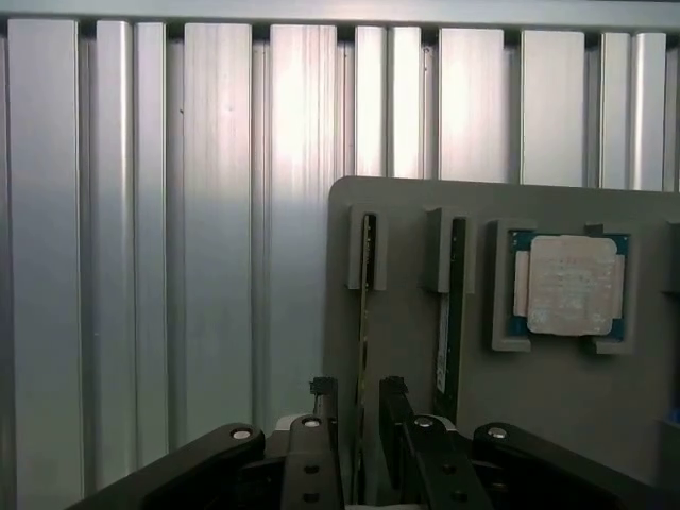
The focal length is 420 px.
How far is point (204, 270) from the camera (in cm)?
19.6
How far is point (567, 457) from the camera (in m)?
0.09
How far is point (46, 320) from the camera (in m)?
0.19
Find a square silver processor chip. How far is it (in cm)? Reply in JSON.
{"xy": [575, 270], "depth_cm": 18.0}
